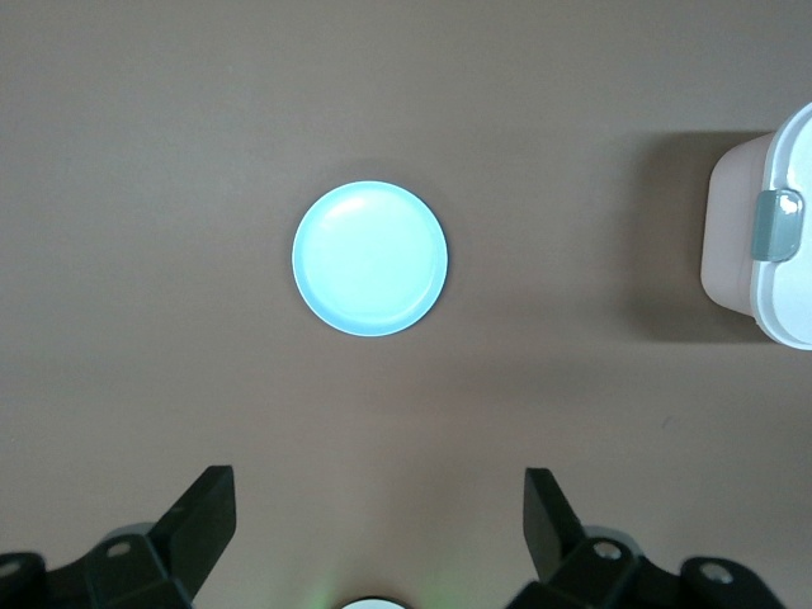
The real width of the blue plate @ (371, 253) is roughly 18.4 cm.
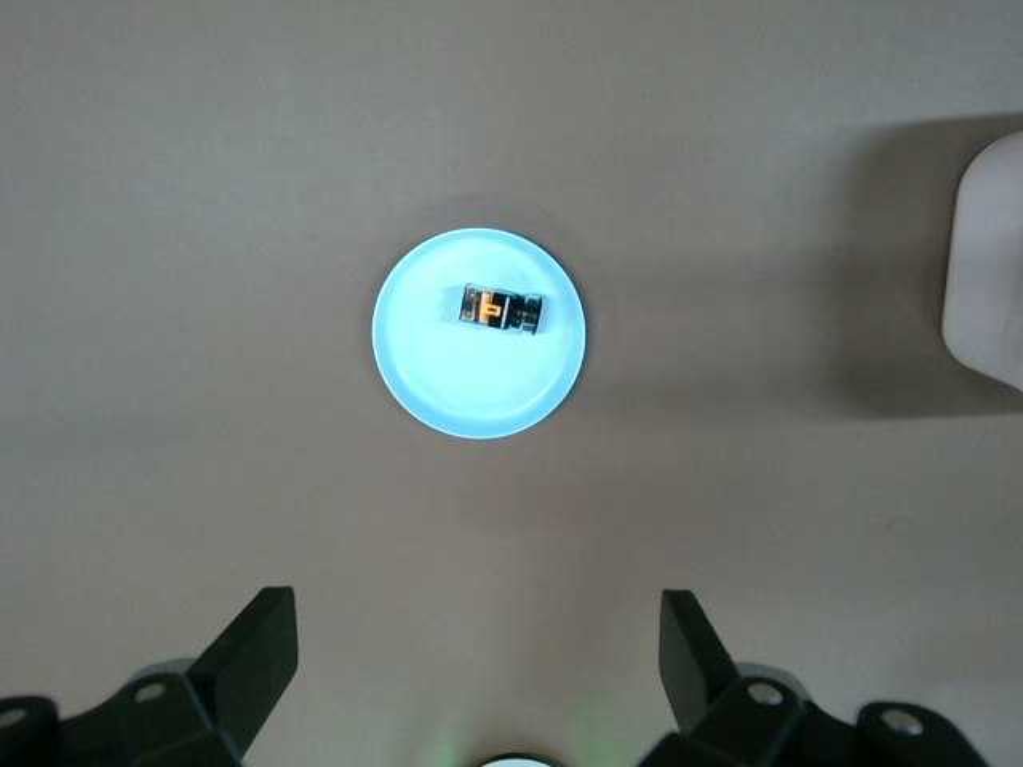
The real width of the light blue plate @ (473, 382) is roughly 18.4 cm.
